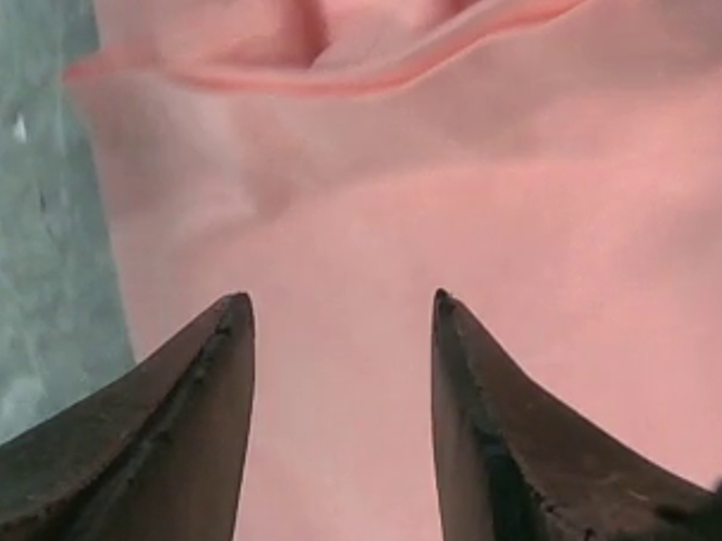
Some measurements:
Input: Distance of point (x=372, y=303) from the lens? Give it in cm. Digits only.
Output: 28
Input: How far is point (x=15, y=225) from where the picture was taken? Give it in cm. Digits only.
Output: 39
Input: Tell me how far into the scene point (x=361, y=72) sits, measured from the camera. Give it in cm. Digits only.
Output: 23
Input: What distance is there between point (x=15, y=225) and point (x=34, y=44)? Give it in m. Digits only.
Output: 0.08
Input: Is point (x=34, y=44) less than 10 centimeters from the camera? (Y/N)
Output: N.
